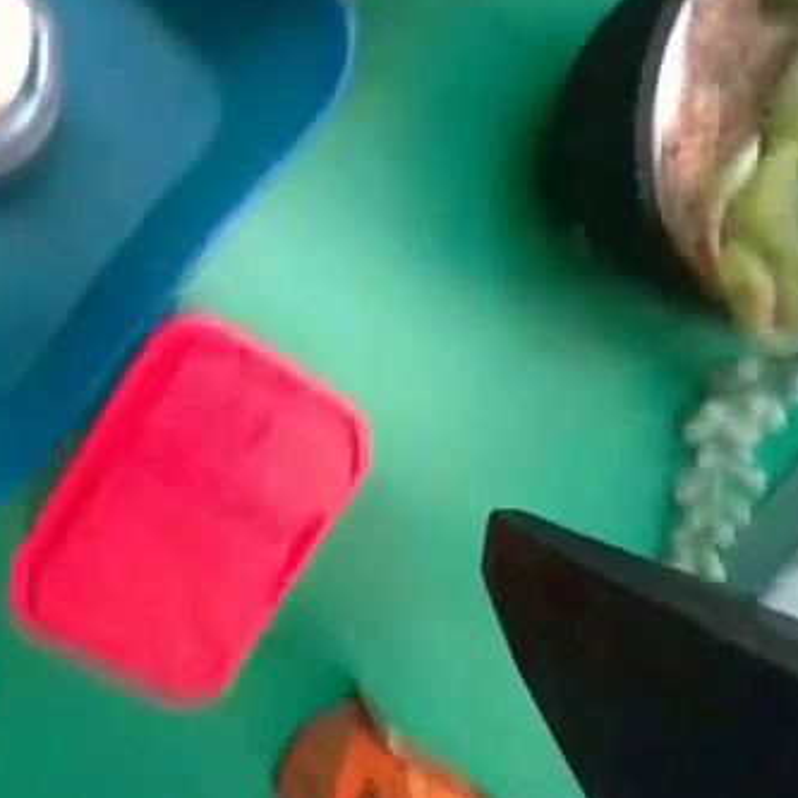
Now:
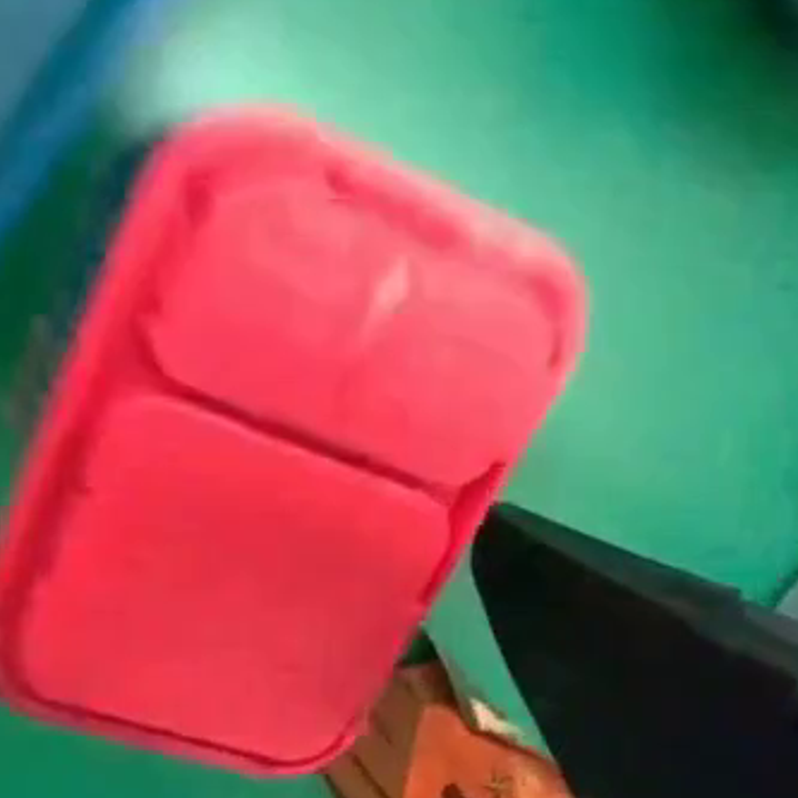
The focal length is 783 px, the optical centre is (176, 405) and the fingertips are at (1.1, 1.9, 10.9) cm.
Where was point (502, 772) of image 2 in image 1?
[401, 780]
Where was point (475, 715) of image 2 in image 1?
[387, 736]
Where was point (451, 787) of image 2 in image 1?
[366, 793]
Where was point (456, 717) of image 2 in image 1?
[371, 740]
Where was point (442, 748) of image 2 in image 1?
[361, 765]
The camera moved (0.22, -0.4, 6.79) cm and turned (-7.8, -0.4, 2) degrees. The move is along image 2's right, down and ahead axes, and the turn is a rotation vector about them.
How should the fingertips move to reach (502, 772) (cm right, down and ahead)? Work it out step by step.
In image 1: (401, 780)
Lens distortion: small
Corrected for the turn = (401, 780) rotated by (7.8, 0.4, -2) degrees = (406, 649)
Parallax in y = 649 − 772 = -123 px
Pixels from centre = 649 − 405 = 244 px
Depth = (focal length × move down − pixels from centre × move ahead) ÷ parallax = (783 × (-0.4) − 244 × 6.79) ÷ (-123) = (-313.2 − 1656.76) ÷ (-123) = -1969.96 ÷ (-123) = 16.0 cm
Right of the camera = (x − centre x) × depth ÷ focal length = (502 − 176) × 16.0 ÷ 783 = 6.7 cm
Down from the camera = (y − centre y) × depth ÷ focal length = (772 − 405) × 16.0 ÷ 783 = 7.5 cm
From the fingertips = (right, down, depth) − fingertips = (6.7, 7.5, 16.0) − (1.1, 1.9, 10.9) = (5.6, 5.6, 5.1) cm
If I closed now, would that point be between the fingertips? no
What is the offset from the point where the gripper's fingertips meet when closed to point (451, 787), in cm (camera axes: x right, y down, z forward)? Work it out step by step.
In image 1: (366, 793)
Lens distortion: small
Corrected for the turn = (366, 793) rotated by (7.8, 0.4, -2) degrees = (372, 662)
Parallax in y = 662 − 787 = -125 px
Pixels from centre = 662 − 405 = 257 px
Depth = (focal length × move down − pixels from centre × move ahead) ÷ parallax = (783 × (-0.4) − 257 × 6.79) ÷ (-125) = (-313.2 − 1745.03) ÷ (-125) = -2058.23 ÷ (-125) = 16.5 cm
Right of the camera = (x − centre x) × depth ÷ focal length = (451 − 176) × 16.5 ÷ 783 = 5.8 cm
Down from the camera = (y − centre y) × depth ÷ focal length = (787 − 405) × 16.5 ÷ 783 = 8.0 cm
From the fingertips = (right, down, depth) − fingertips = (5.8, 8.0, 16.5) − (1.1, 1.9, 10.9) = (4.7, 6.1, 5.6) cm
If I closed now, would that point be between the fingertips? no
